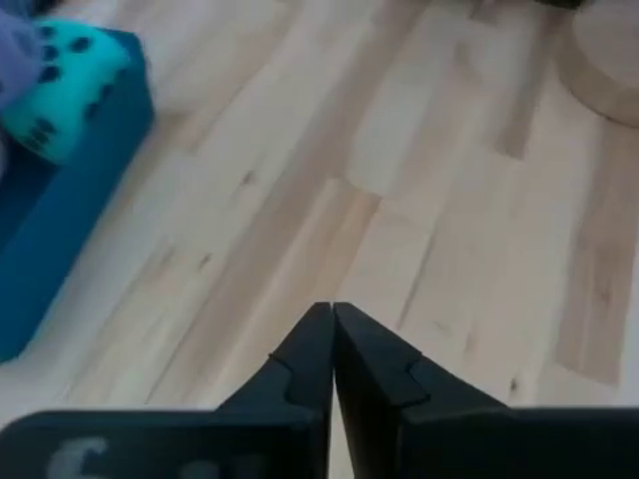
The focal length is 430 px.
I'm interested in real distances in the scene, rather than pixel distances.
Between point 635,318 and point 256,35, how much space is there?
38.6 centimetres

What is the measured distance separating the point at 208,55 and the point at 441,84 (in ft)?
0.708

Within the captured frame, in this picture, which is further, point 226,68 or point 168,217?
point 226,68

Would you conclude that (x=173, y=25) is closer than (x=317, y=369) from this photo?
No

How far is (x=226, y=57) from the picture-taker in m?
0.401

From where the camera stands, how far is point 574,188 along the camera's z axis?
1.097 ft

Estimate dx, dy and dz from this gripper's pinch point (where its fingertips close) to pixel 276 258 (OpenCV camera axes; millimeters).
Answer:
(-35, -7, 193)

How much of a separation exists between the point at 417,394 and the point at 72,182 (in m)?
0.276

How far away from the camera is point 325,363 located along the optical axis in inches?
2.85

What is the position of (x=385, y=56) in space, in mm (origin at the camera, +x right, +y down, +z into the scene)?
(60, -169, 402)

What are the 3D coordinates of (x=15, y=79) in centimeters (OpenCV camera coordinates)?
(-17.8, -9.4, 24.2)

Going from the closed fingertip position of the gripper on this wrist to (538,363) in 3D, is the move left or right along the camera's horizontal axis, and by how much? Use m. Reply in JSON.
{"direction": "right", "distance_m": 0.130}

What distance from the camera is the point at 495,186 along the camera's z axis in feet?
1.094

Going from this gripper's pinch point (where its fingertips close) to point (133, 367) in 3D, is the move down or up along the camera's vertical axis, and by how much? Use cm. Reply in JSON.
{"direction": "down", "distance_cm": 6.1}

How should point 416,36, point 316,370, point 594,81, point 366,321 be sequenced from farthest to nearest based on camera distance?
point 416,36, point 594,81, point 366,321, point 316,370

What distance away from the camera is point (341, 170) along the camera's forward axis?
0.340m

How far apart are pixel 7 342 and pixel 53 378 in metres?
0.035

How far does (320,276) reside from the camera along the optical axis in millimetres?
297

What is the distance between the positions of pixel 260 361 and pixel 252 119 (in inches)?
8.03

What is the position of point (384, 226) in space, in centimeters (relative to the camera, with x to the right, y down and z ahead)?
(4.6, -0.9, 31.6)

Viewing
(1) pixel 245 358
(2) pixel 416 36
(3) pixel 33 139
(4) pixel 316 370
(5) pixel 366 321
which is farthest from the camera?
(2) pixel 416 36

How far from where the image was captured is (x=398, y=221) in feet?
1.044

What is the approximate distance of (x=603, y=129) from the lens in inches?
14.26

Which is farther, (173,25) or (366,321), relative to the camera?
(173,25)

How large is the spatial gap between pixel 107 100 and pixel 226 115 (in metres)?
0.104

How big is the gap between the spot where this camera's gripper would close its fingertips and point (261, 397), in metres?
0.051

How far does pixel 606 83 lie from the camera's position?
35.9cm
